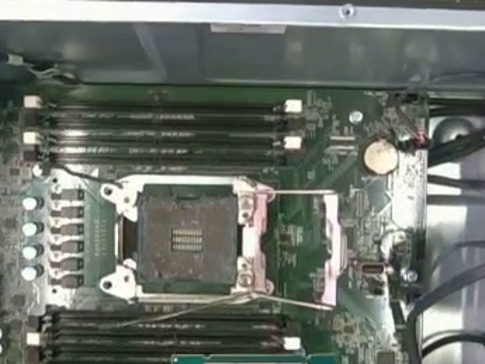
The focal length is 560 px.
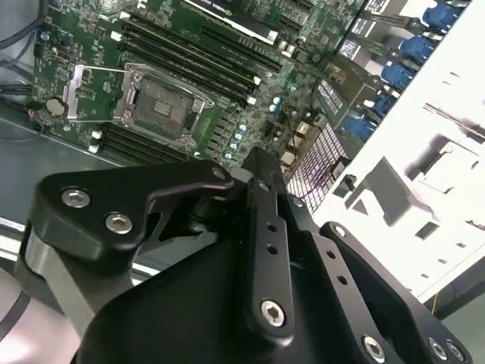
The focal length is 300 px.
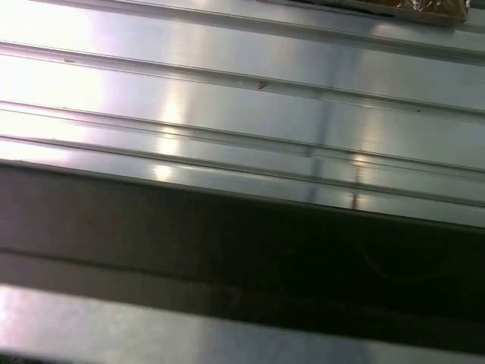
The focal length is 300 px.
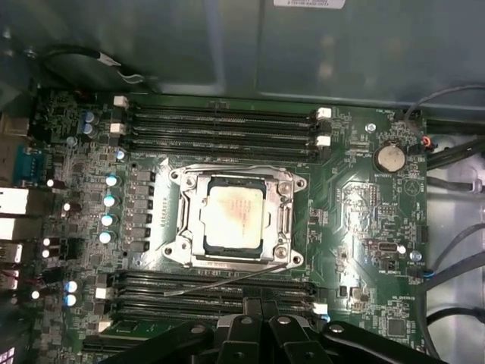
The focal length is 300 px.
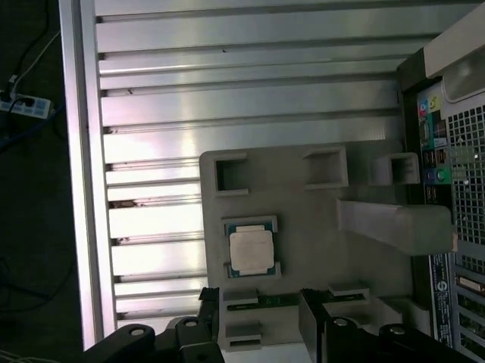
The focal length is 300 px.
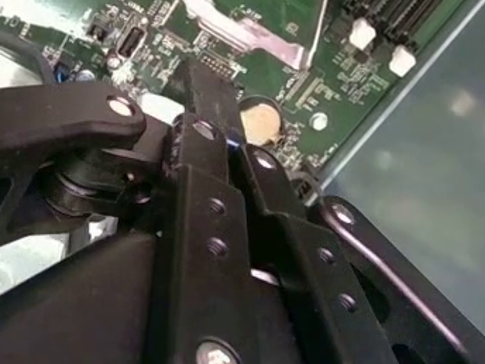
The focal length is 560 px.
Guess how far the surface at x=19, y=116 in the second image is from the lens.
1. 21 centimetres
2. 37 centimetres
2
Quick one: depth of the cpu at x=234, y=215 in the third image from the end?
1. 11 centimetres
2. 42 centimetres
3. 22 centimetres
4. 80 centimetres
3
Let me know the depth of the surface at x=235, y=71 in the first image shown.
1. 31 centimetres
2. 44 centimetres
1
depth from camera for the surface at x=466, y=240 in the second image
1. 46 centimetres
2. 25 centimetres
1
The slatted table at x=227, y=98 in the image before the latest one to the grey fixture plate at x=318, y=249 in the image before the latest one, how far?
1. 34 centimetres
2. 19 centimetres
2
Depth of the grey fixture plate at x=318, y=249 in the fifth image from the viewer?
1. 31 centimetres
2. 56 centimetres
1
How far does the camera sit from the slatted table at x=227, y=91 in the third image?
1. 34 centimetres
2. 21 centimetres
2
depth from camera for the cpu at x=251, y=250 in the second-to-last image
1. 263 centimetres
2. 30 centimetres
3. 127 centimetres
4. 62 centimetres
2
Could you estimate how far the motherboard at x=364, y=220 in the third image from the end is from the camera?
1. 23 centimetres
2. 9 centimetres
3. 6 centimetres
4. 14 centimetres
1
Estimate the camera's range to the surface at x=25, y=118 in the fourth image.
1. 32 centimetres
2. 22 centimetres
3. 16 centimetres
2
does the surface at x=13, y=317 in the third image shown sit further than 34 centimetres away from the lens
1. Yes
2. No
2
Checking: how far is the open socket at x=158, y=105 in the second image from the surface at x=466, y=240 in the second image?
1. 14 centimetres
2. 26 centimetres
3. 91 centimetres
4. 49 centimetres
4
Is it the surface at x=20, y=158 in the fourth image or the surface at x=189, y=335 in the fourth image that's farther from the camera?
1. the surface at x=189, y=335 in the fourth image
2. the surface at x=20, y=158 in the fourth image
2
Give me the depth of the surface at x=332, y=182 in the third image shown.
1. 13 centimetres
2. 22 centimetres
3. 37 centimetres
2
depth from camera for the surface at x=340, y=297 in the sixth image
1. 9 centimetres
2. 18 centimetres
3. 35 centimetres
1
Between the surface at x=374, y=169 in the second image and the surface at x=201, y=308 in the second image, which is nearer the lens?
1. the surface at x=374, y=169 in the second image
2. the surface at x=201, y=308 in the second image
2
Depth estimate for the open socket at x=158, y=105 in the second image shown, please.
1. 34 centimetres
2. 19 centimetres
1
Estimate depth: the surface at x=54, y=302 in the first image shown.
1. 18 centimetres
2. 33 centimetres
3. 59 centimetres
2
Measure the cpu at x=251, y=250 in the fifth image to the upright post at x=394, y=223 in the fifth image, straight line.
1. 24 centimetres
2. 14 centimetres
2
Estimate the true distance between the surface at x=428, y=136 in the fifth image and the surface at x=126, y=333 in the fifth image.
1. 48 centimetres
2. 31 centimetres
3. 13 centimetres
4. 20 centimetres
2
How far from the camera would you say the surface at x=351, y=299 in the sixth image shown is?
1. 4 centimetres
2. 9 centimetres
2
